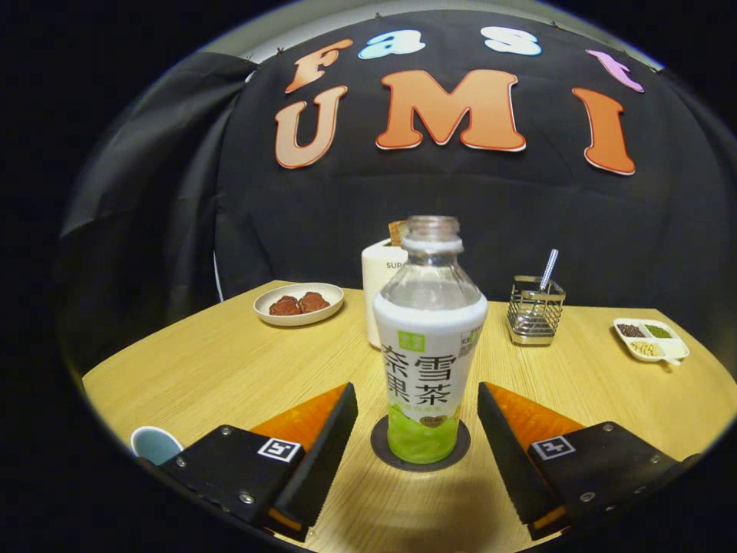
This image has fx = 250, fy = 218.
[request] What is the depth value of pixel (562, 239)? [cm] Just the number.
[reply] 39.9
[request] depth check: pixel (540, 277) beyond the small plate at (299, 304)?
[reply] Nope
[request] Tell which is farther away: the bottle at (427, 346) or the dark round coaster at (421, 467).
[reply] dark round coaster
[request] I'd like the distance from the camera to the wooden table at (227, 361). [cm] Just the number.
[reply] 31.1
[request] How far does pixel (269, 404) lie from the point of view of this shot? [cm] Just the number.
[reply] 22.7
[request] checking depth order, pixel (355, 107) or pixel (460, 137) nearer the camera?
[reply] pixel (460, 137)
